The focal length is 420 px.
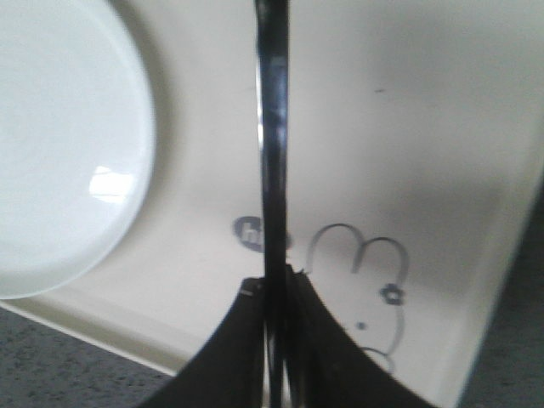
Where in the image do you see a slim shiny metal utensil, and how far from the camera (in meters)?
(274,153), 0.086 meters

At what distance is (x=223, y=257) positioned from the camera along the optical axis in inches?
8.73

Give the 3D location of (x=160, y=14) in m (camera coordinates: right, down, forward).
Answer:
(-0.055, -0.090, 0.213)

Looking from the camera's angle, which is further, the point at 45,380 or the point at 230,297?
the point at 45,380

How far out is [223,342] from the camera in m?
0.080

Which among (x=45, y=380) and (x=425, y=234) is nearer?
(x=425, y=234)

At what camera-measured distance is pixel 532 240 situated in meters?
0.206

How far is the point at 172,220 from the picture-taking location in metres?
0.223

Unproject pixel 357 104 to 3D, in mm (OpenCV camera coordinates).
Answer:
(44, -44, 208)

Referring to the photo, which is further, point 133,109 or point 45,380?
point 45,380

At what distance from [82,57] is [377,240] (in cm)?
17.7

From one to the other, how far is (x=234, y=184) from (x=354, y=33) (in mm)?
96

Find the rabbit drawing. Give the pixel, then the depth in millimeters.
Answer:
(361,272), 216 millimeters

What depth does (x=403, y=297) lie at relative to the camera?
0.703ft

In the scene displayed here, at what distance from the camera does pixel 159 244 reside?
22.5 centimetres

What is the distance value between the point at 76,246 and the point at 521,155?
0.227 metres

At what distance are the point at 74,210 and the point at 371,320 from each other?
16.7cm

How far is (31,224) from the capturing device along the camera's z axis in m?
0.229

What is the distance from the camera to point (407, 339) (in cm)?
21.6
